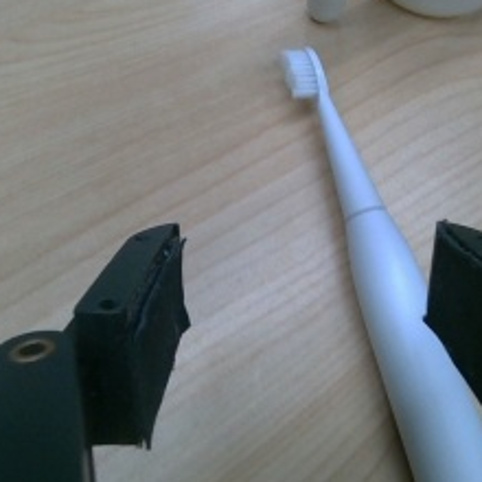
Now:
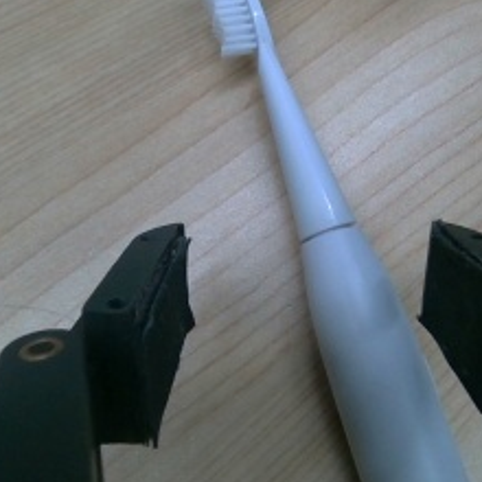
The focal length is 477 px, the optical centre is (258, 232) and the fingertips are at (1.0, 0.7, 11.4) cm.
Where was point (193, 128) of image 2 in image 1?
[267, 146]
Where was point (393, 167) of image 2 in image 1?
[410, 183]
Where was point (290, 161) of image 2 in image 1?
[338, 167]
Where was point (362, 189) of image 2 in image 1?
[388, 196]
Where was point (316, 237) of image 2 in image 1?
[357, 216]
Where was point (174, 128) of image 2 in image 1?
[253, 145]
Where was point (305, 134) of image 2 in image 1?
[350, 149]
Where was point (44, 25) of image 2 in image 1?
[165, 71]
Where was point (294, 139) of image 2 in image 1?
[342, 152]
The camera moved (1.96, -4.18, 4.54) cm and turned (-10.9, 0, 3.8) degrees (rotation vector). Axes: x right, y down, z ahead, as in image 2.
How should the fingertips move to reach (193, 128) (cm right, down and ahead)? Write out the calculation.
Match in image 1: (267, 146)
Lens distortion: small
Corrected for the turn = (267, 146) rotated by (10.9, 0, -3.8) degrees = (258, 47)
Parallax in y = 47 - 128 = -81 px
Pixels from centre = 47 - 232 = -185 px
Depth = (focal length * move down - pixels from centre * move ahead) / parallax = (477 * (-4.18) - (-185) * 4.54) / (-81) = (-1993.86 - (-839.9)) / (-81) = -1153.96 / (-81) = 14.2 cm
Right of the camera = (x - centre x) * depth / focal length = (193 - 258) * 14.2 / 477 = -1.9 cm
Down from the camera = (y - centre y) * depth / focal length = (128 - 232) * 14.2 / 477 = -3.1 cm
From the fingertips = (right, down, depth) - fingertips = (-1.9, -3.1, 14.2) - (1.0, 0.7, 11.4) = (-2.9, -3.8, 2.8) cm
Between the fingers? no
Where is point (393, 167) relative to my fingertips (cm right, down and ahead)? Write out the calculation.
Match in image 1: (410, 183)
Lens distortion: small
Corrected for the turn = (410, 183) rotated by (10.9, 0, -3.8) degrees = (409, 78)
Parallax in y = 78 - 167 = -89 px
Pixels from centre = 78 - 232 = -154 px
Depth = (focal length * move down - pixels from centre * move ahead) / parallax = (477 * (-4.18) - (-154) * 4.54) / (-89) = (-1993.86 - (-699.16)) / (-89) = -1294.7 / (-89) = 14.5 cm
Right of the camera = (x - centre x) * depth / focal length = (393 - 258) * 14.5 / 477 = 4.1 cm
Down from the camera = (y - centre y) * depth / focal length = (167 - 232) * 14.5 / 477 = -2.0 cm
From the fingertips = (right, down, depth) - fingertips = (4.1, -2.0, 14.5) - (1.0, 0.7, 11.4) = (3.1, -2.7, 3.1) cm
Between the fingers? no
